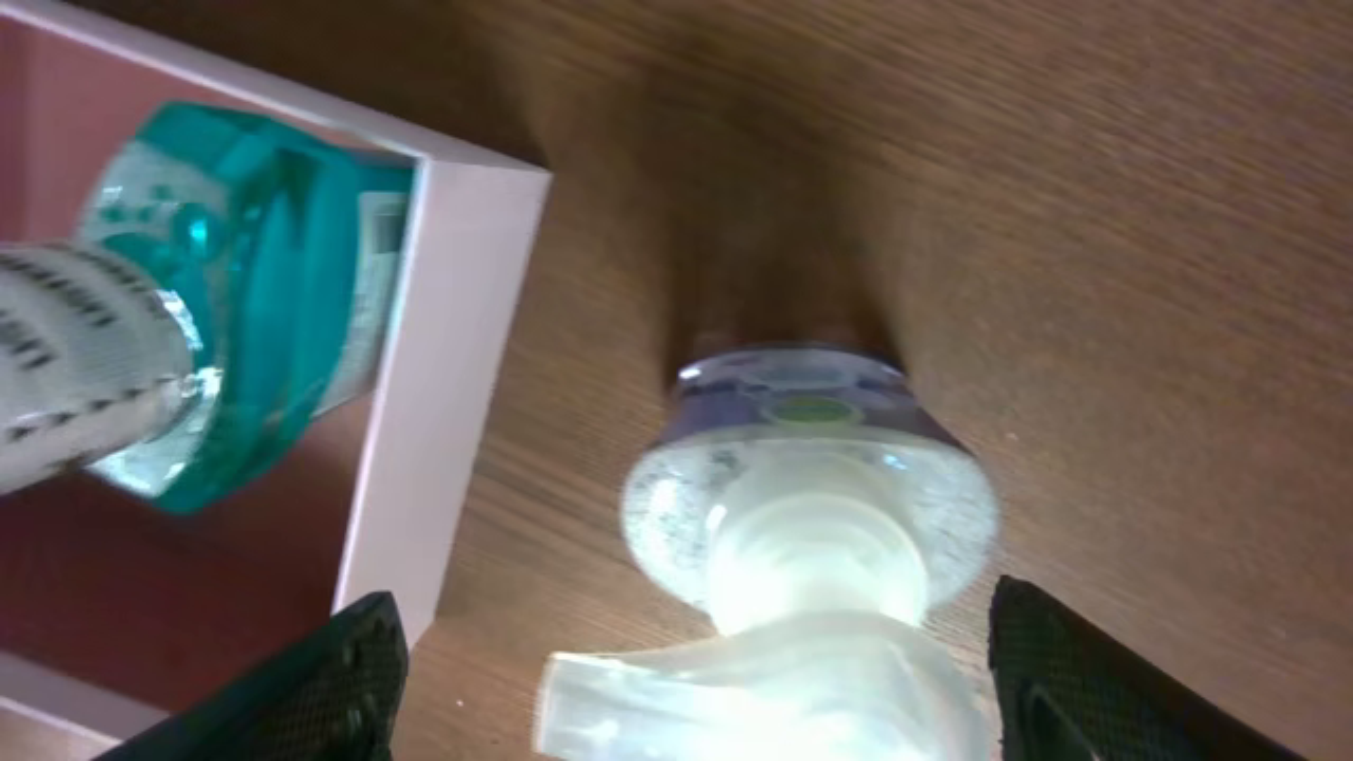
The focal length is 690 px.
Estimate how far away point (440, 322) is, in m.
0.180
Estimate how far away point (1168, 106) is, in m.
0.206
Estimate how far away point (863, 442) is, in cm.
14.4
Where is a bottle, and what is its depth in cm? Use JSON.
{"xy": [199, 316], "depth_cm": 11.2}
